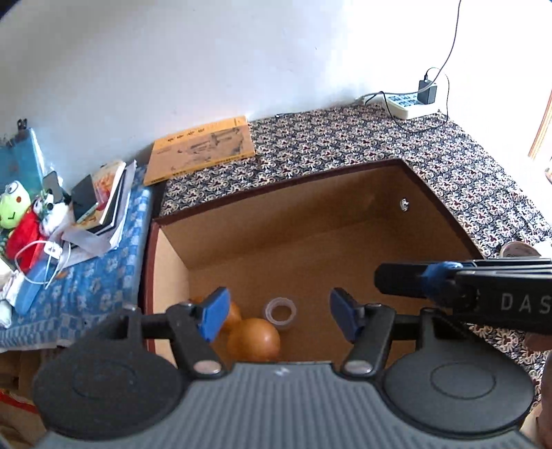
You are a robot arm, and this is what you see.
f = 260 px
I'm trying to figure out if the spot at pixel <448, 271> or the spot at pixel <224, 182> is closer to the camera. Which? The spot at pixel <448, 271>
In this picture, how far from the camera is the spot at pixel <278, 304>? 289 millimeters
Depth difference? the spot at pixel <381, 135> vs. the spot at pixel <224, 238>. 200 millimeters
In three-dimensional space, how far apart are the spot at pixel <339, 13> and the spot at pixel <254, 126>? 364 millimeters
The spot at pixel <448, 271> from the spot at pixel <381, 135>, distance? 461 millimeters
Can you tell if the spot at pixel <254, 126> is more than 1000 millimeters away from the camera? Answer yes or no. No
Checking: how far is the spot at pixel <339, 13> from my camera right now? 436 millimeters
